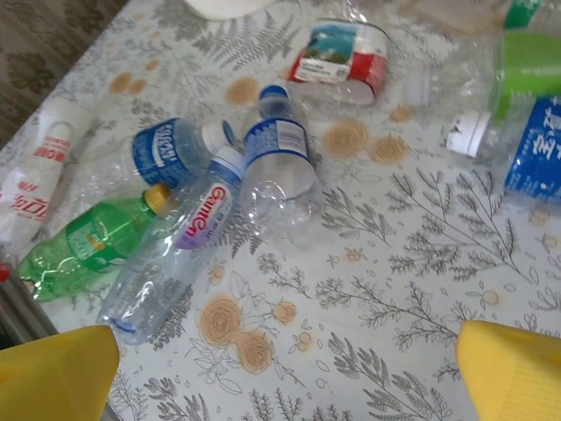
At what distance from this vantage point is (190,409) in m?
0.265

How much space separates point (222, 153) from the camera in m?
0.303

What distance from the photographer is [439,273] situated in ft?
0.793

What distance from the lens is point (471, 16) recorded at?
0.317 m

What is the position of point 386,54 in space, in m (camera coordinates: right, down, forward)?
(0.094, -0.142, 0.312)

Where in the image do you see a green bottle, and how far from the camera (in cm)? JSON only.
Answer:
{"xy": [83, 242], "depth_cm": 30.1}

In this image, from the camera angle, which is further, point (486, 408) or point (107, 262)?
point (107, 262)

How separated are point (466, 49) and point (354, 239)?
6.43 inches

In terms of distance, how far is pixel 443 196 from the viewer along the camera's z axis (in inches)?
10.33

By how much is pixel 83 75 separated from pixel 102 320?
42.6cm

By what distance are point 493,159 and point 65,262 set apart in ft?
1.180

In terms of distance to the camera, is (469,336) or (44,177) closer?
(469,336)

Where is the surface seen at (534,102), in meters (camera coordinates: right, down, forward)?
(0.154, -0.066, 0.208)

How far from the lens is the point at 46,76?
0.590m

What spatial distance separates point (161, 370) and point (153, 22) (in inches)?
19.62

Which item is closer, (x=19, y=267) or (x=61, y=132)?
(x=19, y=267)

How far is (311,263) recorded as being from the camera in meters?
0.278

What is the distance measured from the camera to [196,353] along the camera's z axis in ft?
0.925
